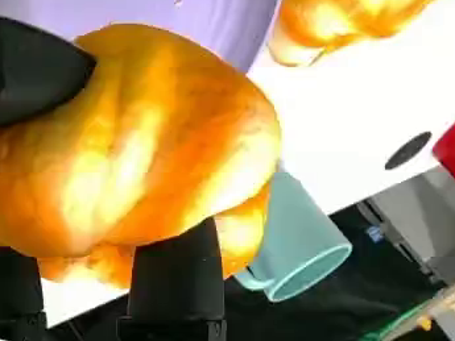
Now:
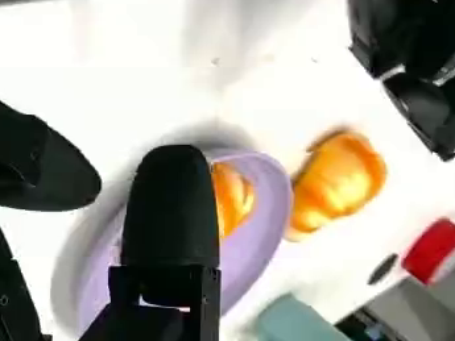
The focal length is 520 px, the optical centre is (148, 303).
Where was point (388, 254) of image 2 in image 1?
[419, 133]
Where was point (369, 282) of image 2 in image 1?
[387, 166]
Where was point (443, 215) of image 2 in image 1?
out of view
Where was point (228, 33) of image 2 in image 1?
out of view
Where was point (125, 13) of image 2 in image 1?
out of view
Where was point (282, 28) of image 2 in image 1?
out of view
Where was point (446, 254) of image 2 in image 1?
out of view
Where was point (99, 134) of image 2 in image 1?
out of view
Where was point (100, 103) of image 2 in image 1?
out of view
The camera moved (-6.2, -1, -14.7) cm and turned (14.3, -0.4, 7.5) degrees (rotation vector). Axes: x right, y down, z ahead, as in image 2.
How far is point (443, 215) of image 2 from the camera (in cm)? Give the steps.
Same point in image 1: out of view, so can't triangulate
Depth ≈ 72.5 cm
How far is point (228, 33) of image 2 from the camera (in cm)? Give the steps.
Same point in image 1: out of view, so can't triangulate
Depth ≈ 28.4 cm
